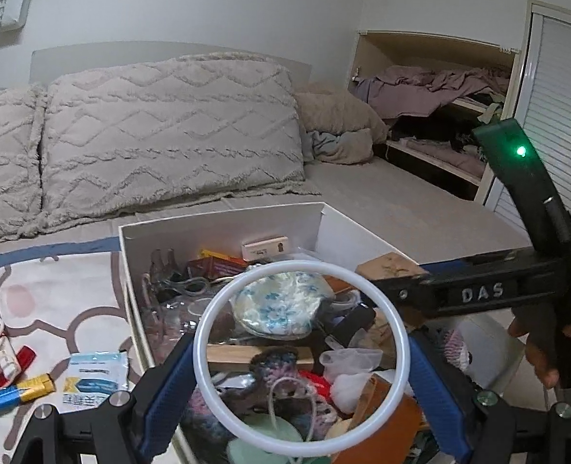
Has the point at 192,341 got more than 6 cm of space between it and the camera? Answer yes or no. Answer: Yes.
The point at 67,310 or the point at 488,221: which one is nearer the camera? Use a full sentence. Answer: Out of the point at 67,310 and the point at 488,221, closest to the camera is the point at 67,310.
Say the depth of the point at 434,230. Use a full sentence. Answer: Measured from the camera, the point at 434,230 is 66.2 cm away.
is the point at 212,20 closer than 70 cm to the camera
Answer yes or no. Answer: No.
Straight-line distance, the point at 474,222 to the point at 434,230? Use a full sentence. Answer: The vector from the point at 474,222 to the point at 434,230 has a length of 21.9 cm.
How far from the camera would you say the point at 474,222 is? Use a full sentence. Answer: The image puts the point at 474,222 at a depth of 75.4 cm.
I'd like the distance from the camera to the point at 96,351. Use a full sentence. Answer: The range from the camera to the point at 96,351 is 24.3 cm.
